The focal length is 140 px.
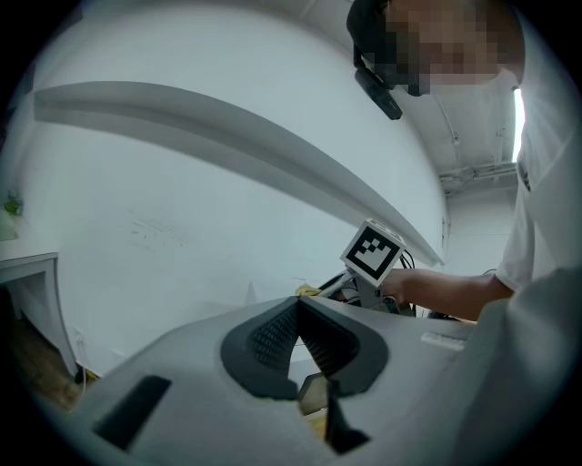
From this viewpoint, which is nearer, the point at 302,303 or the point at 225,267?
the point at 302,303

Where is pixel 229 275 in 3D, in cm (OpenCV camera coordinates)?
(-23.6, 16.2, 47.4)

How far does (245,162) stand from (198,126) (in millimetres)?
261

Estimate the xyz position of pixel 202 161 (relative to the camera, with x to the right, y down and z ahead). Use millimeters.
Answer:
(-344, -269, 433)

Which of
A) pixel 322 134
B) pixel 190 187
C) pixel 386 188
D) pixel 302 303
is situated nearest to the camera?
pixel 302 303

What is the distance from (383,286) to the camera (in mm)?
173

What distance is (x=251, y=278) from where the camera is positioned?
509 mm

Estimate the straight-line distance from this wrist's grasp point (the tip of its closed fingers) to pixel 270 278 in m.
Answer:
0.464

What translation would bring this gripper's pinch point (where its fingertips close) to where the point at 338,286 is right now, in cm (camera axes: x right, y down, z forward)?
(6.0, 2.6, 7.9)

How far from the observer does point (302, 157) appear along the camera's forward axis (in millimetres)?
535

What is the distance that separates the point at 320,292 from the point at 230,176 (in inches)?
19.83

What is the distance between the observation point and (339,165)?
0.520 metres

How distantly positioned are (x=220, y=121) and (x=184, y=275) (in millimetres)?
584

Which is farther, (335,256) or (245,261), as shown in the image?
(335,256)

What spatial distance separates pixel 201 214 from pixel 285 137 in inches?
16.22

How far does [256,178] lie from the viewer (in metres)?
0.527

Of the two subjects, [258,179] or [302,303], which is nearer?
[302,303]

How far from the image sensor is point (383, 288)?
0.567 feet

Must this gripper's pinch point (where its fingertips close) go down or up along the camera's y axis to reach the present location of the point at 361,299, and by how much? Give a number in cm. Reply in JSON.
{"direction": "down", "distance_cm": 4.0}

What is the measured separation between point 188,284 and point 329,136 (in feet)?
2.555

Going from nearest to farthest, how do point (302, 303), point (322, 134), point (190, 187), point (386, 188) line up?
1. point (302, 303)
2. point (190, 187)
3. point (322, 134)
4. point (386, 188)

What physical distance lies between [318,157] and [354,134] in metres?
0.261

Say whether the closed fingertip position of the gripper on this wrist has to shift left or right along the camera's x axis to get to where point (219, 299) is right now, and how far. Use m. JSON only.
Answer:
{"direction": "left", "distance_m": 0.284}

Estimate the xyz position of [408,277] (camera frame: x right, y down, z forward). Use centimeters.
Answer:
(17.5, 6.8, 16.5)

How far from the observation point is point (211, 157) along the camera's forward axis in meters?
0.447

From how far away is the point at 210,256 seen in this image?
17.60 inches

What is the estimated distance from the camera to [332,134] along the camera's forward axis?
0.486 metres
